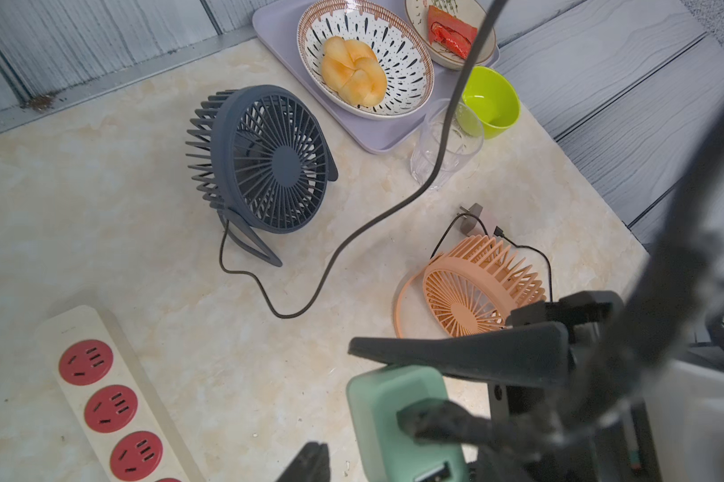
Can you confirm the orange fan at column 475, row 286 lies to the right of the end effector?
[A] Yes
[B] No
[A]
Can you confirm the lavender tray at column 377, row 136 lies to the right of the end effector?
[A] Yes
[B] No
[B]
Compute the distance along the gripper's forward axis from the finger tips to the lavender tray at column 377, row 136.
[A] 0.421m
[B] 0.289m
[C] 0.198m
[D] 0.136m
[A]
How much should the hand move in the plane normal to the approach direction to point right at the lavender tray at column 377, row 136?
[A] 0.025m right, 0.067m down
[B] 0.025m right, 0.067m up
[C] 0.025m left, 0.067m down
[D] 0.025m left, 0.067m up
[D]
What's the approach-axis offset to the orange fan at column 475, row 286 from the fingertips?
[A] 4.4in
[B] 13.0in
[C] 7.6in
[C]
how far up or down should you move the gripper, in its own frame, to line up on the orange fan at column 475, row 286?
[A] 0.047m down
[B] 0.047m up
[A]
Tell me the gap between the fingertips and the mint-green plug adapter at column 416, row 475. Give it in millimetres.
9mm
